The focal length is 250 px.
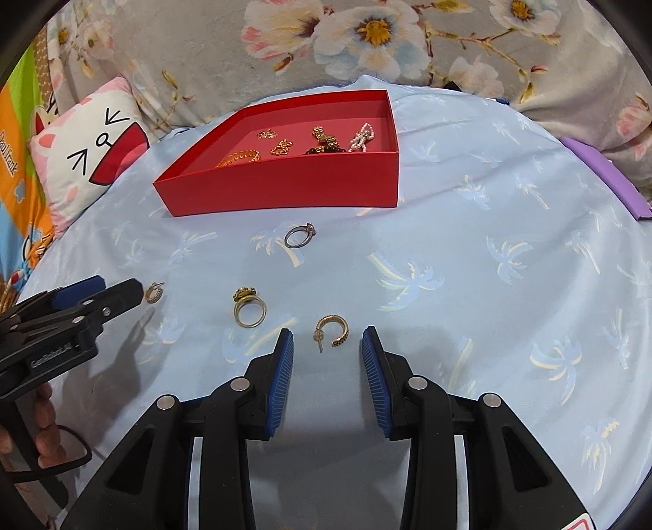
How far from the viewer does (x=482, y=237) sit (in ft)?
0.533

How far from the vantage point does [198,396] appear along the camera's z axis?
0.116 metres

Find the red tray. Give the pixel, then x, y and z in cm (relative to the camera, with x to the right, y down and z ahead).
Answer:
(285, 188), at (-3.5, -7.0, 19.5)

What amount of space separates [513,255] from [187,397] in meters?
0.234

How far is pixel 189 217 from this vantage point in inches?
9.27

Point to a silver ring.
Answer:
[300, 235]

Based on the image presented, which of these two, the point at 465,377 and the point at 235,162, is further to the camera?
the point at 235,162

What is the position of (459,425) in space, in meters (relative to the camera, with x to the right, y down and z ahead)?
(0.043, 0.049, 0.063)

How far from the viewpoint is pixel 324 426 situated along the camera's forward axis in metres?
0.101

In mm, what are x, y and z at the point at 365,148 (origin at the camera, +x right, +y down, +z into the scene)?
(42, -140, 254)

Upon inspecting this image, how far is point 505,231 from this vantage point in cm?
16.3

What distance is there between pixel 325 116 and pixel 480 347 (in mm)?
379

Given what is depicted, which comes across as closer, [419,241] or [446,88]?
[419,241]

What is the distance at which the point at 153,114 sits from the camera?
0.476 meters

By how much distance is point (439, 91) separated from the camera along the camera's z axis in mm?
349

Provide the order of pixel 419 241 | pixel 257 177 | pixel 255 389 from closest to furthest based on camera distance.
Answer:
pixel 255 389 < pixel 419 241 < pixel 257 177

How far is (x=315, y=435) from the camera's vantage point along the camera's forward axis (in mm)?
99

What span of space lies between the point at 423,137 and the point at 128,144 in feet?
2.087

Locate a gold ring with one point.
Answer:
(248, 307)

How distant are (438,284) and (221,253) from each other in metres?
0.161
